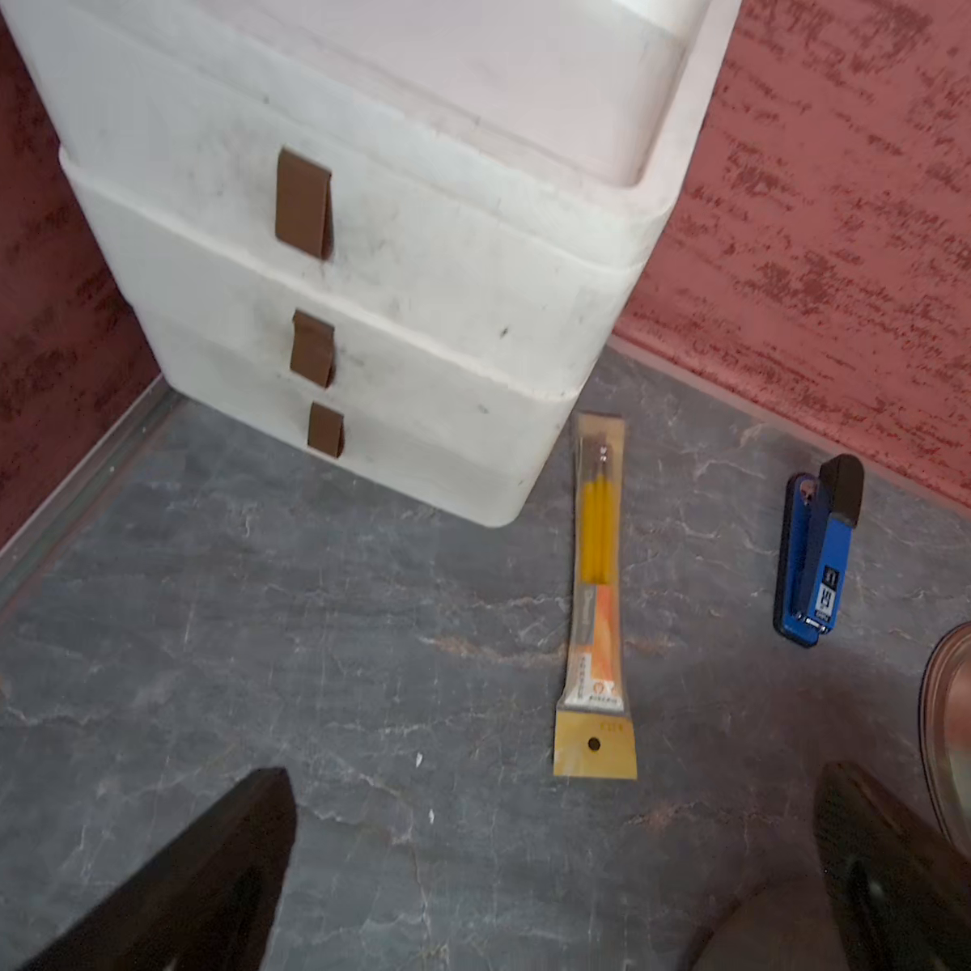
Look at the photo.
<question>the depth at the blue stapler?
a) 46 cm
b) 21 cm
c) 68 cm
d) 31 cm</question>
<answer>a</answer>
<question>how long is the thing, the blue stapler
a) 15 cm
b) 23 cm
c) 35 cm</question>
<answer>a</answer>
